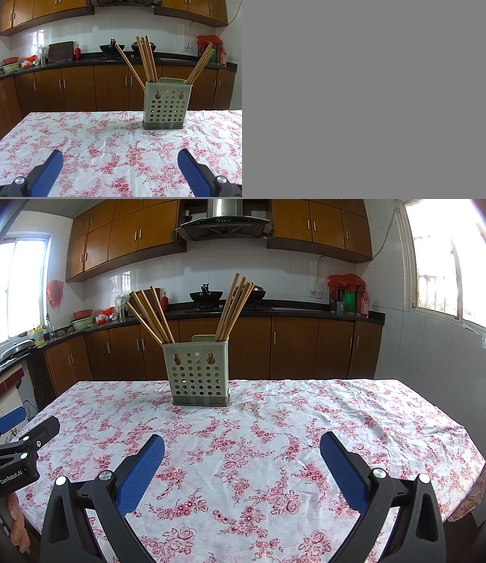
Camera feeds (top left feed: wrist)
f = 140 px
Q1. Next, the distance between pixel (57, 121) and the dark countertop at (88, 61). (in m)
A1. 1.266 m

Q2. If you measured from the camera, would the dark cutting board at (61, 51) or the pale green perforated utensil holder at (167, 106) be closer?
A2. the pale green perforated utensil holder

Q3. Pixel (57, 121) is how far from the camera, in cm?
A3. 45.1 cm

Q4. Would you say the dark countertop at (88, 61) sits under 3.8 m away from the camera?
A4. yes

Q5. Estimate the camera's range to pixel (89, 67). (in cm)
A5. 148.9 cm

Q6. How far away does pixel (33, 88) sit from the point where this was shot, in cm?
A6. 153.8 cm

